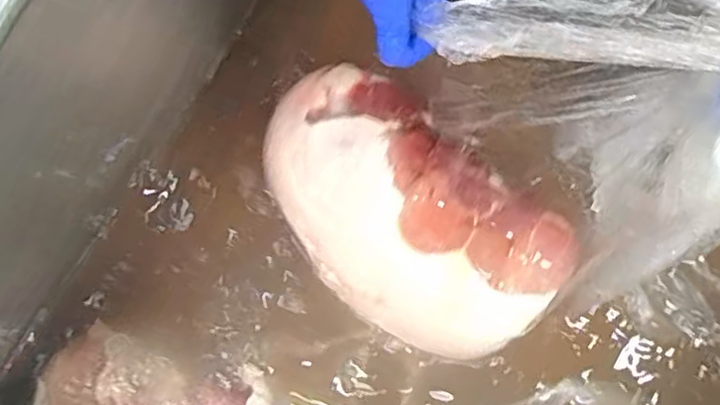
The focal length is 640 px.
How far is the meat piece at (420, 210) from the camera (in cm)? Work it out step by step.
Endpoints: (273, 112), (532, 322)
Real size ~ 29.5 cm
Size in the image = sqrt((532 - 273)**2 + (322 - 112)**2) = 333 px
Depth = focal length * real size / size in the image = 640 * 29.5 / 333 = 56.7 cm
